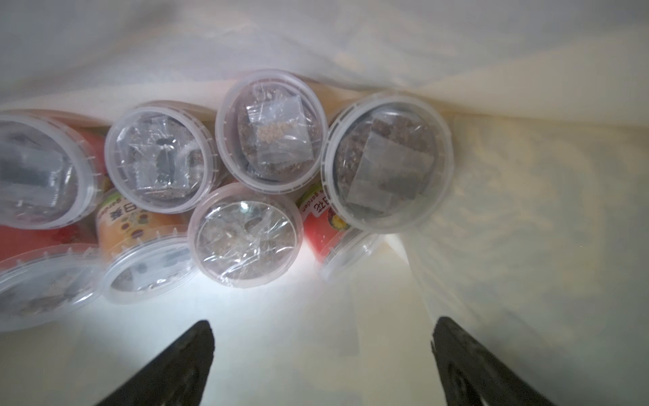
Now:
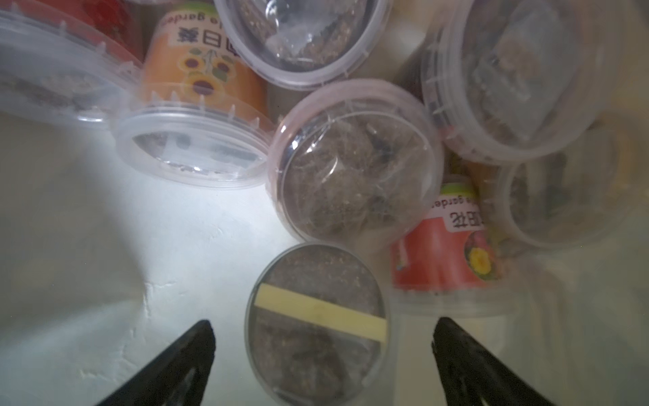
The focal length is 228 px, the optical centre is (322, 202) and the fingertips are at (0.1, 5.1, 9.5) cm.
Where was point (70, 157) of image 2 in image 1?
[77, 334]
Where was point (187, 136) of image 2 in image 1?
[141, 263]
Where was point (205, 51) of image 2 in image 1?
[129, 215]
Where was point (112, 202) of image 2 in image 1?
[117, 344]
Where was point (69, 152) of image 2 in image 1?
[75, 331]
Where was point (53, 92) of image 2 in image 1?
[52, 297]
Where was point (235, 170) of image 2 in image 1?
[185, 265]
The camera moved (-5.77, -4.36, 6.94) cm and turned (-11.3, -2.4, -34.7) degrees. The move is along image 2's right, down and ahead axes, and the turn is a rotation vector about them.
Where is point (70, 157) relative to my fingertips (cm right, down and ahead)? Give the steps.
Same point in image 1: (77, 334)
Lens distortion: small, but non-square pixels can throw off triangulation
Estimated depth: about 14.1 cm
Right of the camera: about -15.7 cm
Down from the camera: about -2.6 cm
From the fingertips = (right, down, depth) - fingertips = (-15.7, -2.6, 14.1) - (0.1, 5.1, 9.5) = (-15.8, -7.7, 4.6) cm
Would closing now pinch that exact spot? no
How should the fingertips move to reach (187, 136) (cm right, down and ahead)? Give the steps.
Same point in image 1: (141, 263)
Lens distortion: small, but non-square pixels can throw off triangulation
Estimated depth: about 9.7 cm
Right of the camera: about -5.8 cm
Down from the camera: about -2.6 cm
From the fingertips = (right, down, depth) - fingertips = (-5.8, -2.6, 9.7) - (0.1, 5.1, 9.5) = (-5.9, -7.7, 0.2) cm
Would closing now pinch that exact spot? no
